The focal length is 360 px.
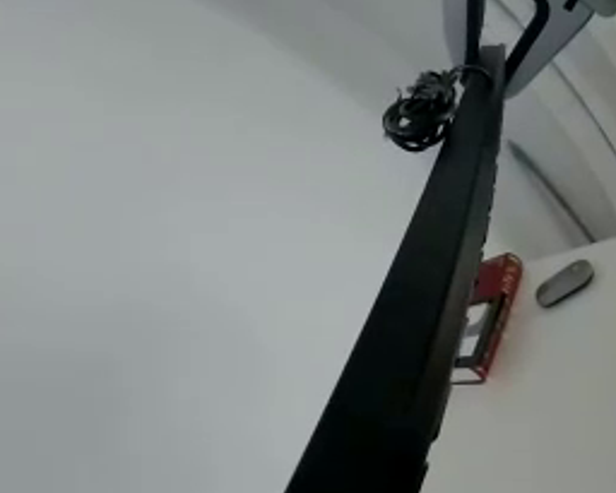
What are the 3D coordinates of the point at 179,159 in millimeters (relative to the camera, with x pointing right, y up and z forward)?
(-224, 163, 659)

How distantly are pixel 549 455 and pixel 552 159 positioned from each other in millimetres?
918

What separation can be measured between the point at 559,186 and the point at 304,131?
0.82 metres

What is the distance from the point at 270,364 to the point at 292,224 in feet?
0.87

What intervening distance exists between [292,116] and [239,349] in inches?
19.44

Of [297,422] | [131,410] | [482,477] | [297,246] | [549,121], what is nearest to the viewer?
[482,477]

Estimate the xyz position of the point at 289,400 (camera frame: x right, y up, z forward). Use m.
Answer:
(-0.029, -0.264, 0.592)

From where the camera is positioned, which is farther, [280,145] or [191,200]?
[280,145]

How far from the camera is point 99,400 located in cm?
46.7

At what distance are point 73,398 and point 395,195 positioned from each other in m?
0.74

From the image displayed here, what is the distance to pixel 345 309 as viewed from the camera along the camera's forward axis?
0.70 metres

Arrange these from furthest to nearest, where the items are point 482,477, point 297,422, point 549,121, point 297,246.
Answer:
1. point 549,121
2. point 297,246
3. point 297,422
4. point 482,477

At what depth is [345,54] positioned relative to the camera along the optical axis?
922 mm

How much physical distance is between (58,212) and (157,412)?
1.213 feet

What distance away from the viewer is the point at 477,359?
54.4 centimetres

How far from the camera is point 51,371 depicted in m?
0.45

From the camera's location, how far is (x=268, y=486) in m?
0.52

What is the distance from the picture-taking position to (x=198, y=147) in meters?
0.68

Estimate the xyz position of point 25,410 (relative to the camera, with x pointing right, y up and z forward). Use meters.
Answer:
(-0.430, -0.215, 0.415)

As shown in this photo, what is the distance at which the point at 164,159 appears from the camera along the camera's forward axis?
649mm

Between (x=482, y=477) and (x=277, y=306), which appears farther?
(x=277, y=306)

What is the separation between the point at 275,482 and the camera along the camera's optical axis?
0.53 meters
